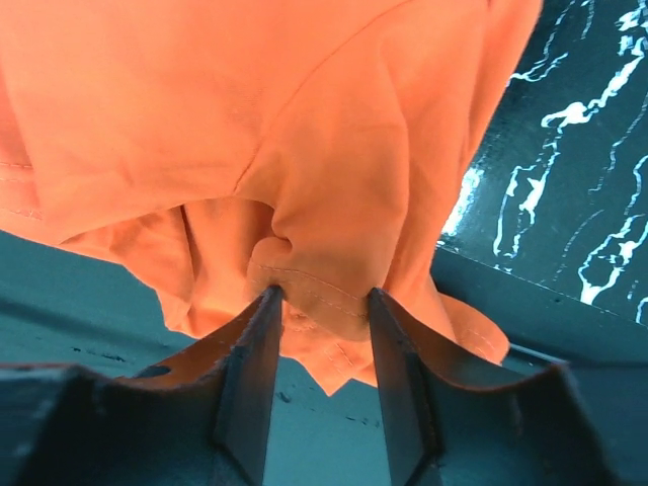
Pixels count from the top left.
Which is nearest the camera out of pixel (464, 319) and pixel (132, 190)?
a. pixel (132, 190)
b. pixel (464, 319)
a. pixel (132, 190)
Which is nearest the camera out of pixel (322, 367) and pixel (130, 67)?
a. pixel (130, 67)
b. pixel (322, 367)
a. pixel (130, 67)
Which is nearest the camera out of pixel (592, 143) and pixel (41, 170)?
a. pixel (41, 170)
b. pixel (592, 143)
a. pixel (41, 170)
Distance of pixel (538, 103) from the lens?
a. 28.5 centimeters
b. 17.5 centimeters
b. 17.5 centimeters
